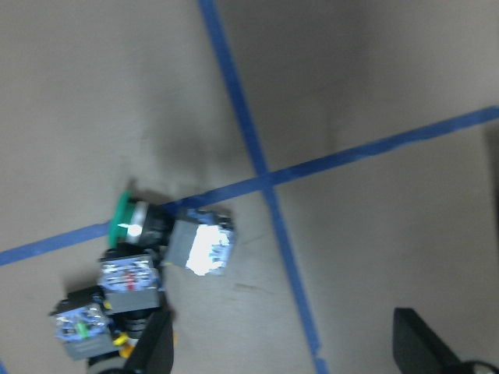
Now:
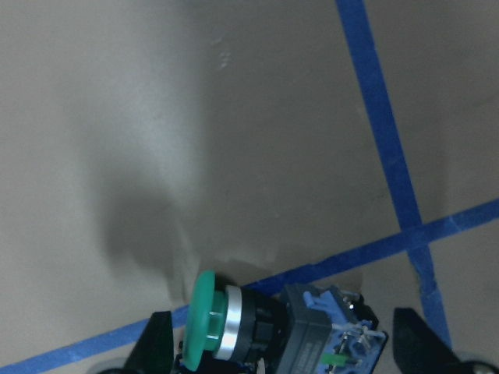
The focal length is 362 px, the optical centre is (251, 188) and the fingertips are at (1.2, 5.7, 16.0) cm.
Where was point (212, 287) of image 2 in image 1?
[126, 199]
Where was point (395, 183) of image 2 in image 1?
[250, 144]
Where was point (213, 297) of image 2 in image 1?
[126, 204]
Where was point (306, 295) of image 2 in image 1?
[190, 210]
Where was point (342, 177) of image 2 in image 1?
[217, 137]
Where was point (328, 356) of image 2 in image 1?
[198, 243]
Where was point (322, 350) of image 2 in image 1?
[194, 239]
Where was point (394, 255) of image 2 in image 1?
[252, 192]
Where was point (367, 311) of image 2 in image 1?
[232, 224]
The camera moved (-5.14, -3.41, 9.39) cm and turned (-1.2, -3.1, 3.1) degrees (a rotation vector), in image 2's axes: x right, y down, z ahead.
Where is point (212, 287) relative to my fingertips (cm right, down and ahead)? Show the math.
Match in image 1: (126, 199)
Lens distortion: small
Without the rotation = (126, 199) rotated by (1.2, 3.1, -3.1) degrees = (148, 197)
Disparity in y = 197 - 287 = -90 px
Pixels from centre = 197 - 188 = 9 px
Depth = (focal length * move down - pixels from centre * move ahead) / disparity = (362 * (-3.41) - 9 * 9.39) / (-90) = (-1234.42 - 84.51) / (-90) = -1318.93 / (-90) = 14.7 cm
Right of the camera = (x - centre x) * depth / focal length = (212 - 251) * 14.7 / 362 = -1.6 cm
Down from the camera = (y - centre y) * depth / focal length = (287 - 188) * 14.7 / 362 = 4.0 cm
From the fingertips = (right, down, depth) - fingertips = (-1.6, 4.0, 14.7) - (1.2, 5.7, 16.0) = (-2.8, -1.7, -1.3) cm
Would the fingertips close on that exact spot? no
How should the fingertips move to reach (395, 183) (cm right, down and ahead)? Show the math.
Match in image 1: (250, 144)
Lens distortion: small
Without the rotation = (250, 144) rotated by (1.2, 3.1, -3.1) degrees = (267, 136)
Disparity in x = 267 - 395 = -128 px
Pixels from centre = 267 - 251 = 16 px
Depth = (focal length * move right - pixels from centre * move ahead) / disparity = (362 * (-5.14) - 16 * 9.39) / (-128) = (-1860.68 - 150.24) / (-128) = -2010.92 / (-128) = 15.7 cm
Right of the camera = (x - centre x) * depth / focal length = (395 - 251) * 15.7 / 362 = 6.2 cm
Down from the camera = (y - centre y) * depth / focal length = (183 - 188) * 15.7 / 362 = -0.2 cm
From the fingertips = (right, down, depth) - fingertips = (6.2, -0.2, 15.7) - (1.2, 5.7, 16.0) = (5.0, -5.9, -0.3) cm
Would the fingertips close on that exact spot? no
